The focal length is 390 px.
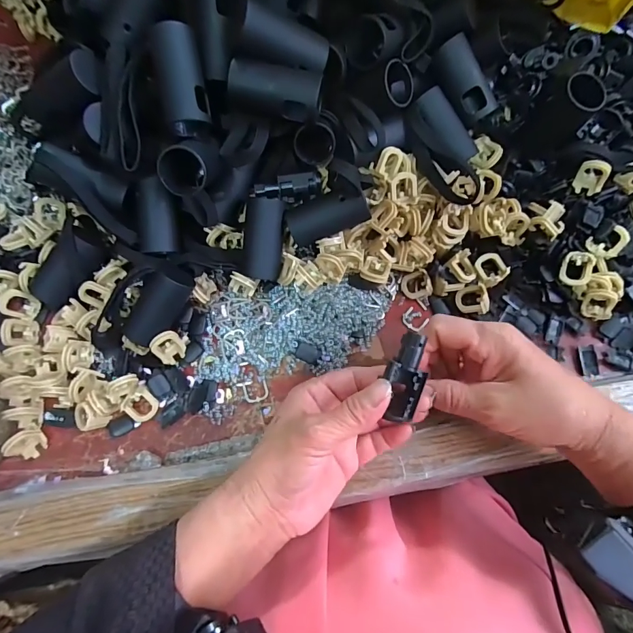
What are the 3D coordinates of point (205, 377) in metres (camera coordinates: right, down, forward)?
(-0.088, 0.048, 0.312)

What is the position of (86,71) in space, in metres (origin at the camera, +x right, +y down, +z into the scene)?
(-0.159, -0.169, 0.272)

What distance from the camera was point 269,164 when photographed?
1.036 feet

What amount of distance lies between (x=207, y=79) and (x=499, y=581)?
391mm

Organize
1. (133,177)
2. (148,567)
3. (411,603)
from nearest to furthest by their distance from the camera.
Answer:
(148,567)
(411,603)
(133,177)

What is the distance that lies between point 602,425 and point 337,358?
17.3 cm

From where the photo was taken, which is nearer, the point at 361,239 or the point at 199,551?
the point at 199,551

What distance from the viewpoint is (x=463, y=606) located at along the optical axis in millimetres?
230

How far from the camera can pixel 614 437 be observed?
213mm

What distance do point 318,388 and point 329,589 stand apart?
4.88 inches

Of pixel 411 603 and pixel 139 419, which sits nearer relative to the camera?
pixel 411 603

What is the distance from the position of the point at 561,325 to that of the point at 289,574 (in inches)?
11.00

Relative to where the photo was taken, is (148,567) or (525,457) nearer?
(148,567)

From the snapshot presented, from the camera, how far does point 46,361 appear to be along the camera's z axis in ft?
1.00

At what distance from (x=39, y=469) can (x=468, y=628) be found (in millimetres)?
304

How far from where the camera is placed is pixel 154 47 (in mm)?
256

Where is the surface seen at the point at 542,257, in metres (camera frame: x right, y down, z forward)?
(0.181, -0.047, 0.317)

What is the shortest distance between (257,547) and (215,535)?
25 millimetres

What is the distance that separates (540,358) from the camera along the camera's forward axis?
226mm

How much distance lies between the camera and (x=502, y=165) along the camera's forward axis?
0.33 m

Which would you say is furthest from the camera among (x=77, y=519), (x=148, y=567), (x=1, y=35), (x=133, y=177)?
(x=1, y=35)

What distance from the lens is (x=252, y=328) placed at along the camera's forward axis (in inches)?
12.66

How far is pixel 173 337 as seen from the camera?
313mm
